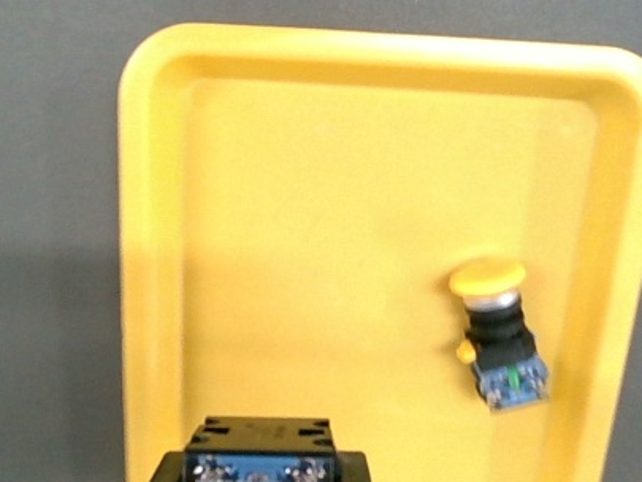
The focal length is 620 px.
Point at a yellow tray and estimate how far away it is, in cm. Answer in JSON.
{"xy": [313, 176], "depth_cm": 33.0}
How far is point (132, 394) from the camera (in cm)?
34.0
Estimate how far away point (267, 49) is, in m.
0.289
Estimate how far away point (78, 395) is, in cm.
37.5
